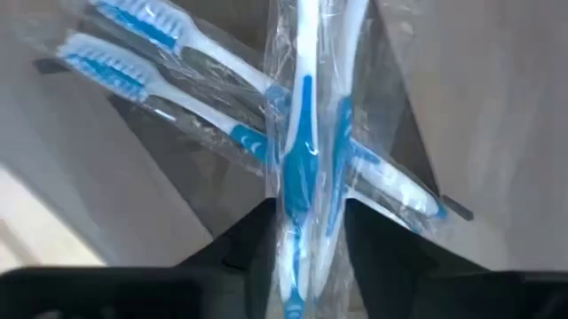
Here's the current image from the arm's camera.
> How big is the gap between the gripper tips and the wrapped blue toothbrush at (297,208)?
Around 9 mm.
